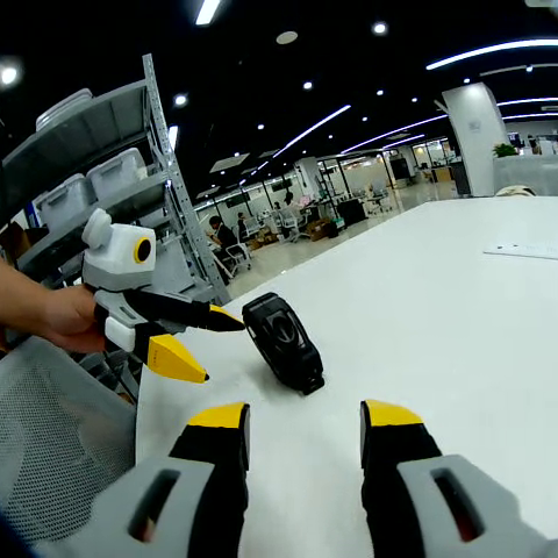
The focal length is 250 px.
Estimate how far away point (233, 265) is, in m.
4.52
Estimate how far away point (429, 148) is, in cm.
469.2
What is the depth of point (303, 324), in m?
0.35
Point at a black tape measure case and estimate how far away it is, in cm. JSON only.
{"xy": [277, 331], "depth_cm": 22.0}
